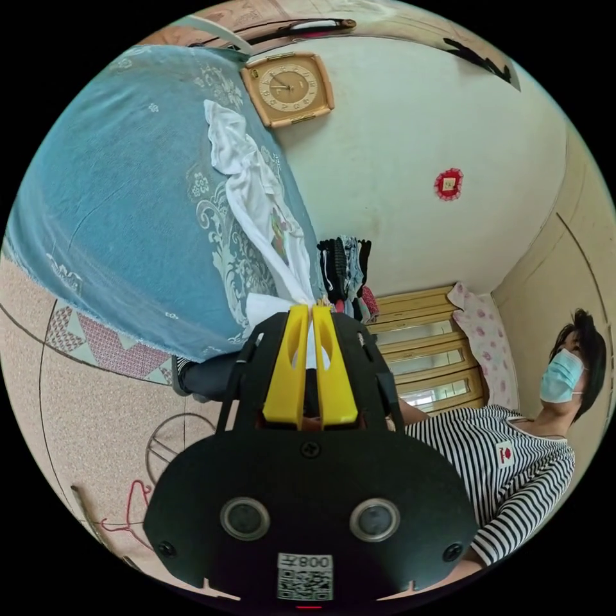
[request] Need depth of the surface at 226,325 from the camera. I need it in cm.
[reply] The surface at 226,325 sits about 30.4 centimeters away.
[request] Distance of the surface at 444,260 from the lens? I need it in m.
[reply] 1.634 meters.
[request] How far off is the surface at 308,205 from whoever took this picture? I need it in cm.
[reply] Close to 115.0 centimeters.
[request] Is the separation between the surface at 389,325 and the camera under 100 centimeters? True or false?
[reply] false
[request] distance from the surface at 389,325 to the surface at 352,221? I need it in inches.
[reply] approx 53.6 inches
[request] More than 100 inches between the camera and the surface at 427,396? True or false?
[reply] false
